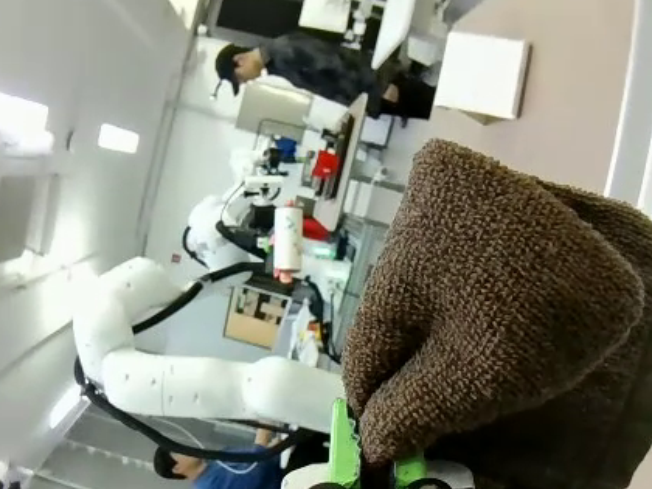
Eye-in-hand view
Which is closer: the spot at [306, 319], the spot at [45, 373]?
Of the spot at [306, 319] and the spot at [45, 373], the shallower in depth is the spot at [306, 319].
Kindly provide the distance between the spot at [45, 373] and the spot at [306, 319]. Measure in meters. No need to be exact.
Measured in 3D, the distance from the spot at [45, 373] to the spot at [306, 319] is 2.4 m.
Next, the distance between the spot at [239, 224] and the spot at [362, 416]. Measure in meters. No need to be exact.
In the real scene, the spot at [239, 224] and the spot at [362, 416] are separated by 1.0 m, point to point.
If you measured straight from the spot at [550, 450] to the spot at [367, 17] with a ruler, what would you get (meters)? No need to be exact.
The vector from the spot at [550, 450] to the spot at [367, 17] has a length of 5.1 m.
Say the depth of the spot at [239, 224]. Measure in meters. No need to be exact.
Along the camera's viewing axis, the spot at [239, 224] is 1.1 m out.
